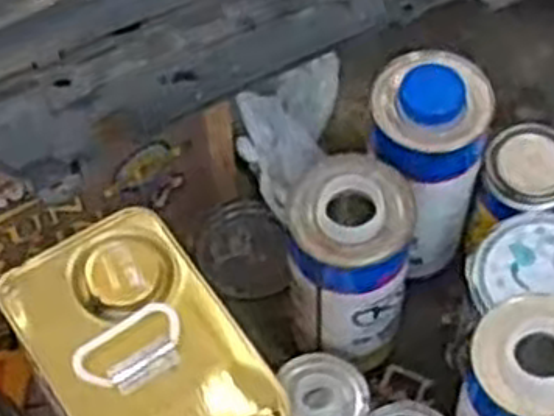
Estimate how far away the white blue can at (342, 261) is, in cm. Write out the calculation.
Edge pixels: (362, 153), (334, 355)
Physical size ~ 14.1 cm
Size in pixels = sqrt((362 - 334)**2 + (355 - 153)**2) = 204 px
Focal length ~ 1080 px
Distance = focal length * physical size / size in pixels = 1080 * 14.1 / 204 = 74.6 cm
